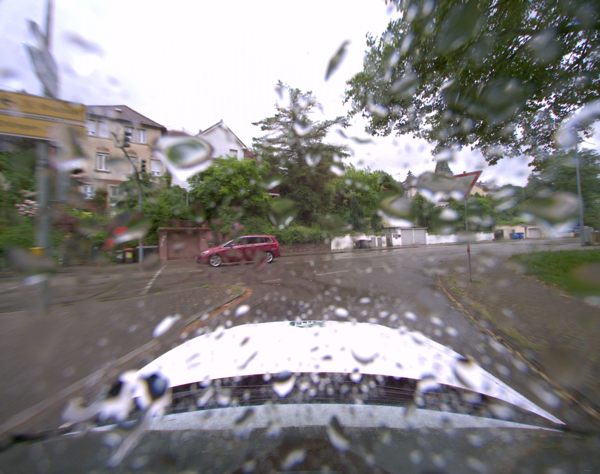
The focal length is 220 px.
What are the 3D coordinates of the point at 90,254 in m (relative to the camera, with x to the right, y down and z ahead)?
(-14.62, 1.26, 15.34)

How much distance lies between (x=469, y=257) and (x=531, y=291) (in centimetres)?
714

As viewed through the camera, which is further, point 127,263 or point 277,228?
point 277,228

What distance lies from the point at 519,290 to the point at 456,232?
34.9 meters

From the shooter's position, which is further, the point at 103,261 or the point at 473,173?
the point at 103,261

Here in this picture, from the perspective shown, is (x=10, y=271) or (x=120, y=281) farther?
(x=10, y=271)

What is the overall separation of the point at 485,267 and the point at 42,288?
509 inches

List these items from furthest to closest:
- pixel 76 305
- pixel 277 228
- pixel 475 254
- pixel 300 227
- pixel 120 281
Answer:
pixel 300 227 > pixel 277 228 > pixel 475 254 > pixel 120 281 > pixel 76 305

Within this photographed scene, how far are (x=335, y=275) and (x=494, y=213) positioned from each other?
45.5 meters

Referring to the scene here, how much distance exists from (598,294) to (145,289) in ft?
34.9

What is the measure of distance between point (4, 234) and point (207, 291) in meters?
18.0

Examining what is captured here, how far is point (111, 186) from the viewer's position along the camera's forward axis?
22.0m

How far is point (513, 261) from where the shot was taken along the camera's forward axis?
8.96 m

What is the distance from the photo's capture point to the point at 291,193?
32.3m

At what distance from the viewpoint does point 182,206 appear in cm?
1961

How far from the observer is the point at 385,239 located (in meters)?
31.2

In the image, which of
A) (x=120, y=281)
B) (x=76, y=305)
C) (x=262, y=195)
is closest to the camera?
(x=76, y=305)

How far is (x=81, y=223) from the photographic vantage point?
16715 millimetres

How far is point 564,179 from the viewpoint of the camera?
193 feet

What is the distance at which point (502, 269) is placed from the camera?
26.3 ft

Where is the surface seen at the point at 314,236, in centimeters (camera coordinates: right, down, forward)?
(107, 12, 2288)

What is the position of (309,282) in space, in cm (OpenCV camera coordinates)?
(17, 147, 714)

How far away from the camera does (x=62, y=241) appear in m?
14.8
